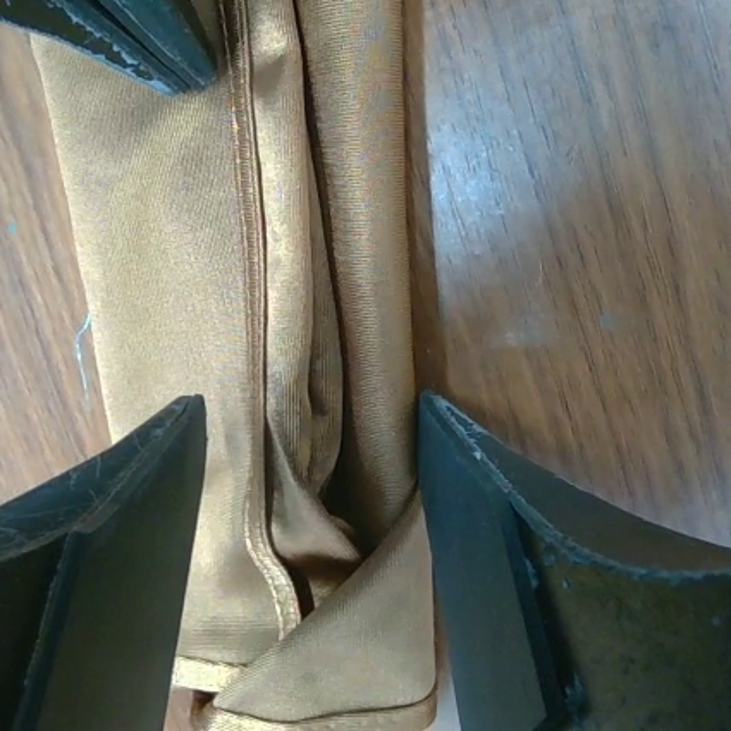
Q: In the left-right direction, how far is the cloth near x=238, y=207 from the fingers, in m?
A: 0.016 m to the left
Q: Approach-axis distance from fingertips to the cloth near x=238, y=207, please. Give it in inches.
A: roughly 1.4 in
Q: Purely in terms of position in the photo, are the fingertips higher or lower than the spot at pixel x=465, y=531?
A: higher
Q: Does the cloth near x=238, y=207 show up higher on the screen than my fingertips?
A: yes
